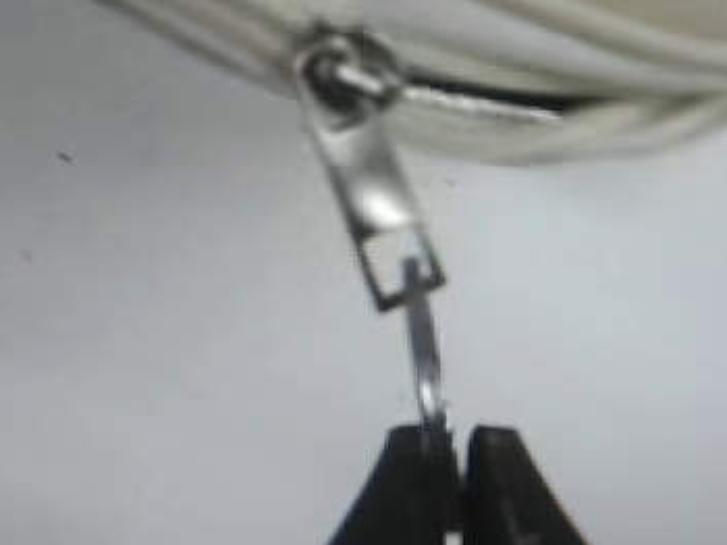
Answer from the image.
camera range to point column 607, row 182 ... 24.7 centimeters.
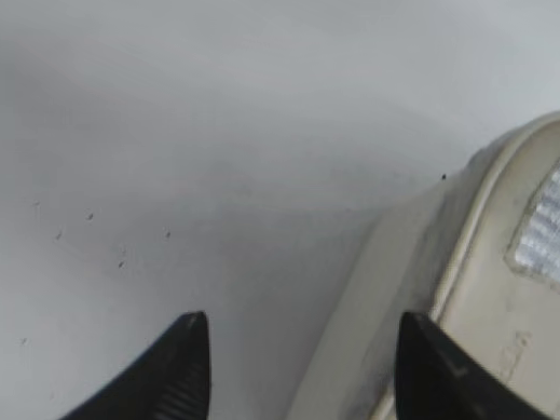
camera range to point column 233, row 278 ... 29.8 centimeters.
